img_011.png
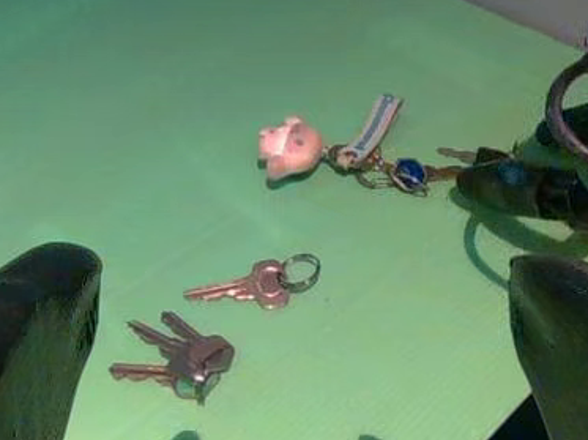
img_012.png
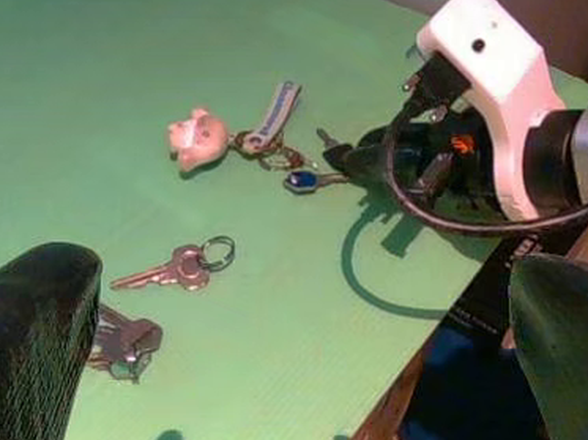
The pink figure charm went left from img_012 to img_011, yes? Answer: no
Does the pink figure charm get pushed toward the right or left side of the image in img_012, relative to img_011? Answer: left
